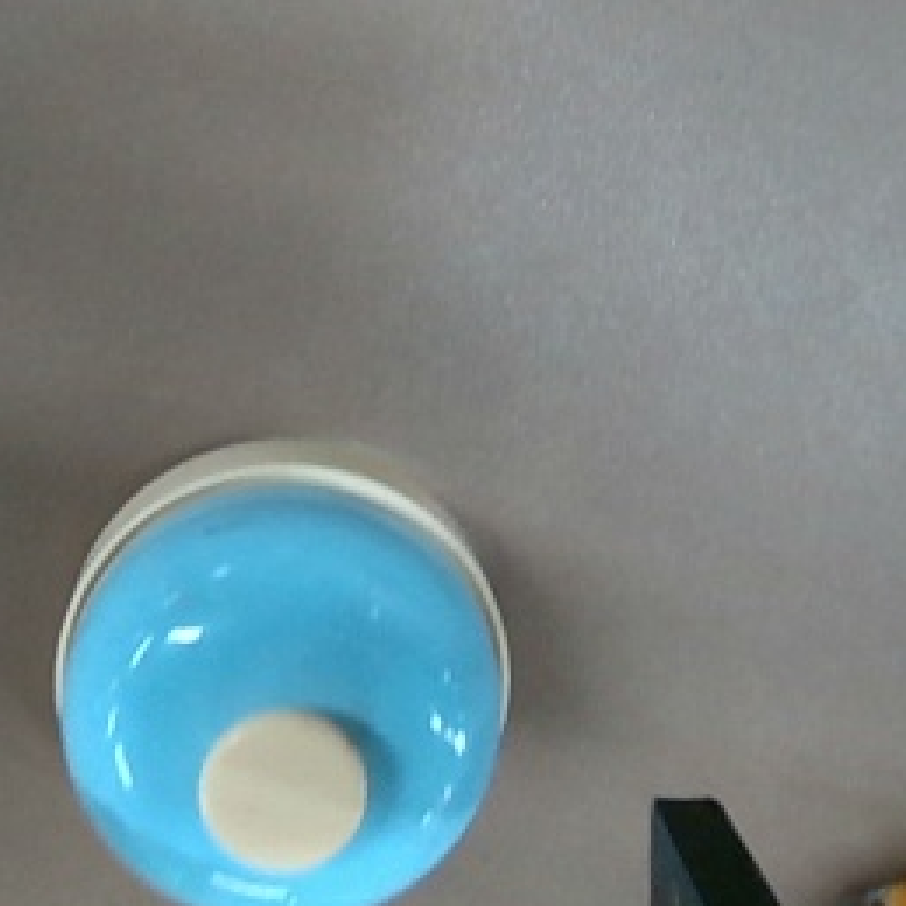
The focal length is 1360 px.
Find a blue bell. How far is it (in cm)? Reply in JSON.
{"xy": [285, 683], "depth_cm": 16.2}
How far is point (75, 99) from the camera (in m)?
0.186
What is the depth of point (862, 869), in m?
0.204
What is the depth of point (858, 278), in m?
0.191
